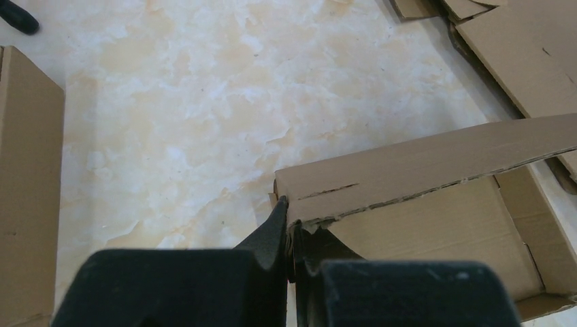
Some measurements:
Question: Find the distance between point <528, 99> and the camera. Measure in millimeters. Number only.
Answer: 272

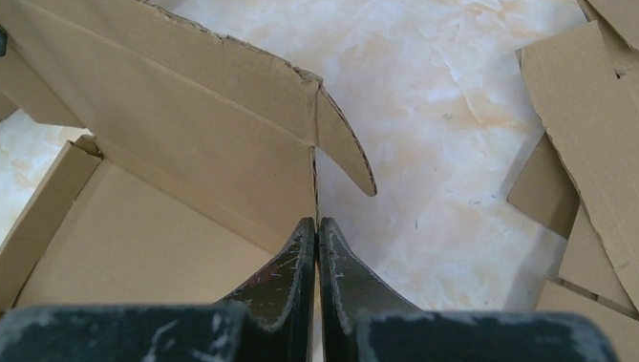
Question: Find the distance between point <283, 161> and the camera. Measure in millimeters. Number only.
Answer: 158

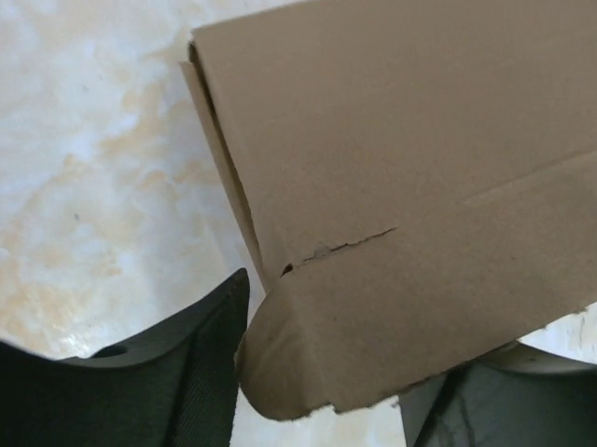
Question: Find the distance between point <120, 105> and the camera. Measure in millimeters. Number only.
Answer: 190

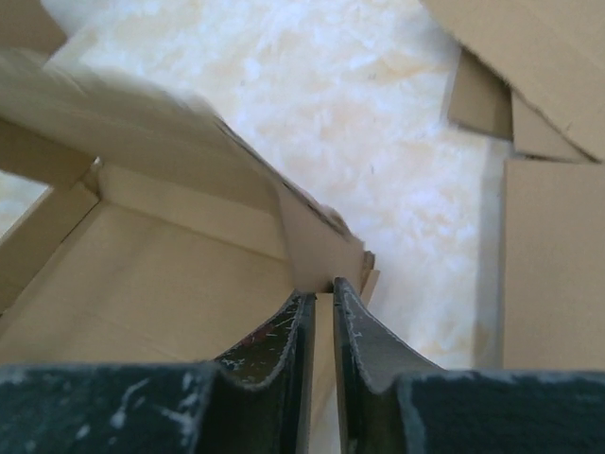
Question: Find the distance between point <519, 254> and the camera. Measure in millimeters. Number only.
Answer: 204

